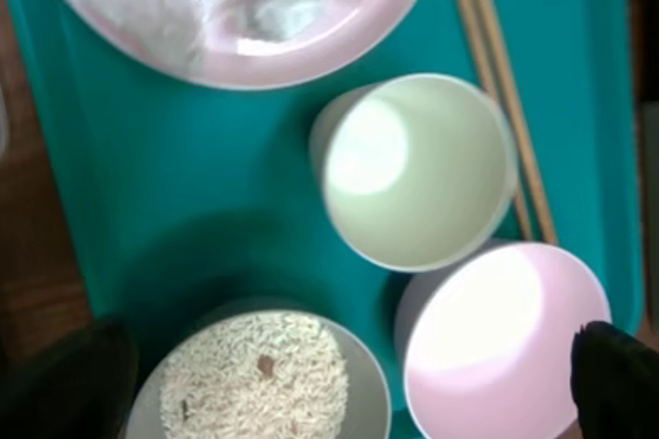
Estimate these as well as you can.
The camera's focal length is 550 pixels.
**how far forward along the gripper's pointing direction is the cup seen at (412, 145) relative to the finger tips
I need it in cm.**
That'd be 18.3 cm.

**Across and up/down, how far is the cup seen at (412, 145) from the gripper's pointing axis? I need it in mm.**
The alignment correction needed for the cup seen at (412, 145) in the tool frame is 29 mm to the right and 50 mm down.

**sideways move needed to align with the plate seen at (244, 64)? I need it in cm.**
Roughly 5.2 cm to the left.

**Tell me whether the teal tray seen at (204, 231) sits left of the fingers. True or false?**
True

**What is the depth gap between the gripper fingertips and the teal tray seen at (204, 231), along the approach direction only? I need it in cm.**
15.8 cm.

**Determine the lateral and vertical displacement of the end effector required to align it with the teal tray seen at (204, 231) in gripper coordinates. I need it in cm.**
You'd move 7.6 cm to the left and 8.5 cm down.

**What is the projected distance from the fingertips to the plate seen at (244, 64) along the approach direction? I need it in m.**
Around 0.178 m to go.

